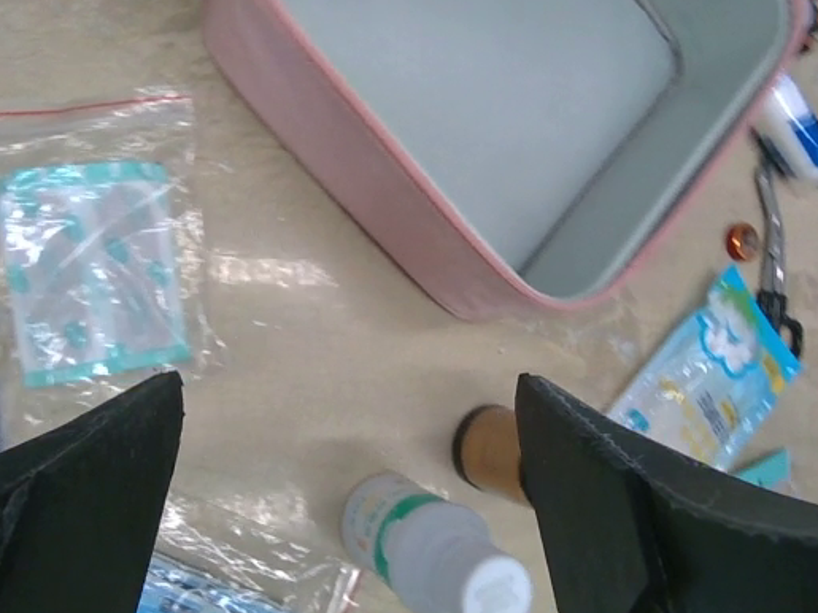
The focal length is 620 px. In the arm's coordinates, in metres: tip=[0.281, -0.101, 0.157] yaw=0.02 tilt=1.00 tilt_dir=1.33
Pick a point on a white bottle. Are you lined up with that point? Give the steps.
White bottle: pixel (426, 543)
Spot straight below the gripper: (242, 368)
Error right in the image: about 0.059 m
Error up in the image: about -0.065 m
Image right, in the arm's axes = (cos(yaw), sin(yaw)) = (cos(0.02), sin(0.02)) = (1.000, 0.020)
Image up, in the arm's axes = (-sin(yaw), cos(yaw)) = (-0.020, 1.000)
Move = error right * image right + error up * image up = 0.059 * (1.000, 0.020) + (-0.065) * (-0.020, 1.000) = (0.060, -0.064) m
Target = tip + move = (0.281, -0.101) + (0.060, -0.064) = (0.341, -0.165) m
Length of the move = sqrt(0.060^2 + (-0.064)^2) = 0.088 m
Lined up (within 0.02 m)? 0.088 >= 0.02, so no
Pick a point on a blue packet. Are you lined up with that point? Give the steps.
Blue packet: pixel (709, 388)
Spot straight below the gripper: (242, 368)
Error right in the image: about 0.283 m
Error up in the image: about -0.015 m
Image right, in the arm's axes = (cos(yaw), sin(yaw)) = (cos(0.02), sin(0.02)) = (1.000, 0.020)
Image up, in the arm's axes = (-sin(yaw), cos(yaw)) = (-0.020, 1.000)
Move = error right * image right + error up * image up = 0.283 * (1.000, 0.020) + (-0.015) * (-0.020, 1.000) = (0.283, -0.009) m
Target = tip + move = (0.281, -0.101) + (0.283, -0.009) = (0.564, -0.110) m
Length of the move = sqrt(0.283^2 + (-0.009)^2) = 0.283 m
Lined up (within 0.02 m)? 0.283 >= 0.02, so no
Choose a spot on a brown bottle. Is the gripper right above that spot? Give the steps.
Brown bottle: pixel (486, 445)
Spot straight below the gripper: (242, 368)
Error right in the image: about 0.112 m
Error up in the image: about -0.037 m
Image right, in the arm's axes = (cos(yaw), sin(yaw)) = (cos(0.02), sin(0.02)) = (1.000, 0.020)
Image up, in the arm's axes = (-sin(yaw), cos(yaw)) = (-0.020, 1.000)
Move = error right * image right + error up * image up = 0.112 * (1.000, 0.020) + (-0.037) * (-0.020, 1.000) = (0.113, -0.035) m
Target = tip + move = (0.281, -0.101) + (0.113, -0.035) = (0.394, -0.136) m
Length of the move = sqrt(0.113^2 + (-0.035)^2) = 0.118 m
Lined up (within 0.02 m)? 0.118 >= 0.02, so no
